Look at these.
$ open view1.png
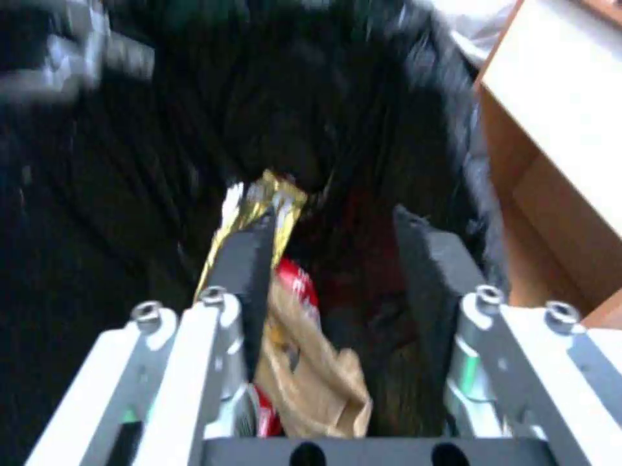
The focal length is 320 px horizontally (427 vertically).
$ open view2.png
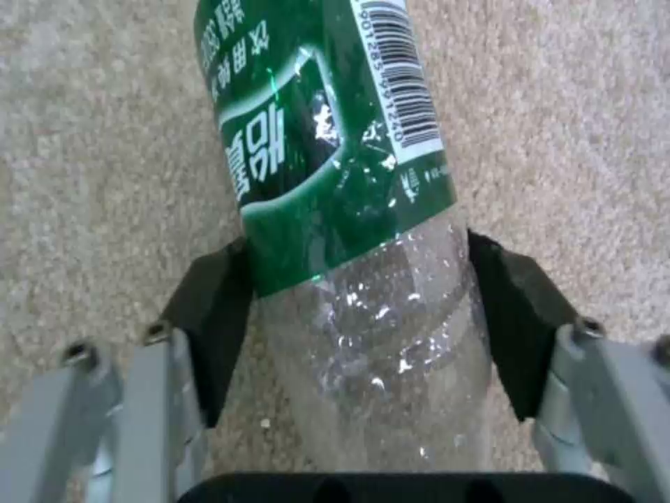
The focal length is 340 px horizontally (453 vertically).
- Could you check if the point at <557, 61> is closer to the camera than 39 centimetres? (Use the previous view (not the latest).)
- nope
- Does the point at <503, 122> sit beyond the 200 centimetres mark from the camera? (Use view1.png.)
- nope
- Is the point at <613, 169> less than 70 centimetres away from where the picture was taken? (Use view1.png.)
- yep
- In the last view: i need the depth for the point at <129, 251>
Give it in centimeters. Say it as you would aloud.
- thirteen centimetres
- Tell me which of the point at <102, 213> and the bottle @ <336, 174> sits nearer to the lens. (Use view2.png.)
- the bottle @ <336, 174>
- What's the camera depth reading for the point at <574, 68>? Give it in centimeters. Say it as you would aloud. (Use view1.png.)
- forty-eight centimetres
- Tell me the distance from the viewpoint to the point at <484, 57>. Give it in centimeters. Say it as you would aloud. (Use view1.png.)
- sixty-seven centimetres
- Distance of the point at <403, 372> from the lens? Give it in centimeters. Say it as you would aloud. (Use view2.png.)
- ten centimetres
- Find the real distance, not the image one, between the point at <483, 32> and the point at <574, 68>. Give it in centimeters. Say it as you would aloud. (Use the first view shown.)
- twenty-two centimetres
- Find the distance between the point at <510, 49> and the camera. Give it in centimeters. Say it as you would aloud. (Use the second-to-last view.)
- fifty-eight centimetres
